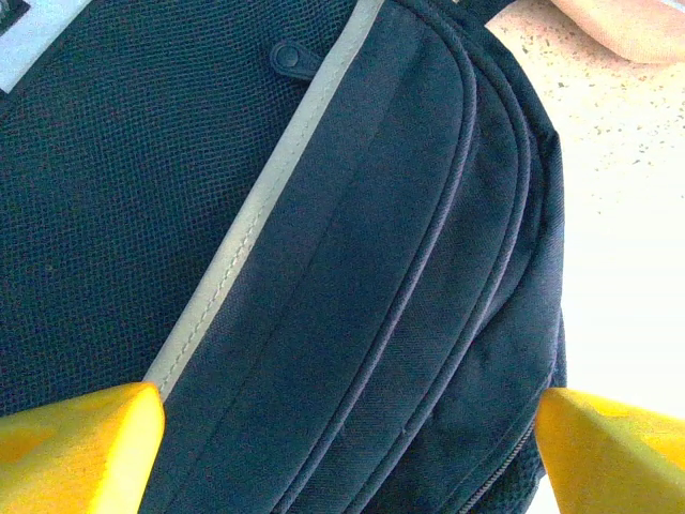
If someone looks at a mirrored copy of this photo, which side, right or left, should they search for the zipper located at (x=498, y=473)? Left.
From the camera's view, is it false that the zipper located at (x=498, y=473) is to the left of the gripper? Yes.
